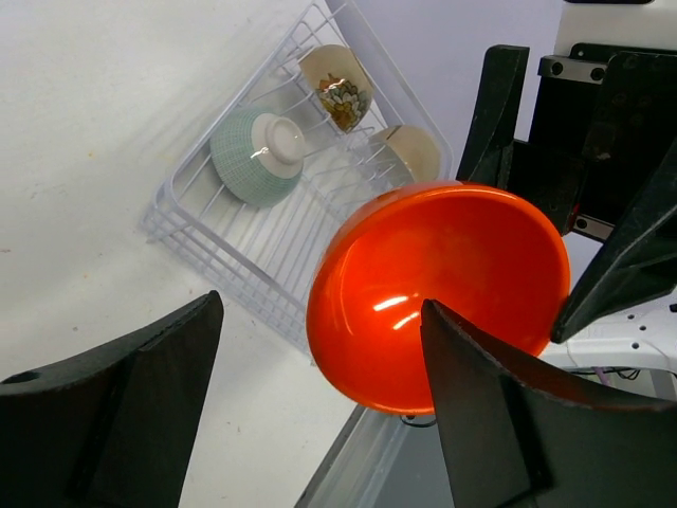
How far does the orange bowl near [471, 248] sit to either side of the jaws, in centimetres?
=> 6.7cm right
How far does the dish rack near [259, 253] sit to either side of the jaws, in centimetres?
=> 8.5cm left
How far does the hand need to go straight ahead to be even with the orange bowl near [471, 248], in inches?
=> roughly 1.7in
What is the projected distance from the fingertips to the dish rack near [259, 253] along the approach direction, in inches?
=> roughly 8.7in
